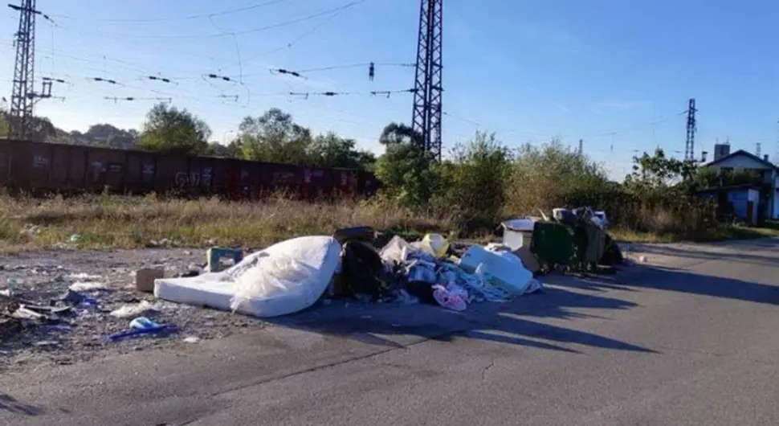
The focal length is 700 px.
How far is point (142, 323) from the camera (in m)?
7.477
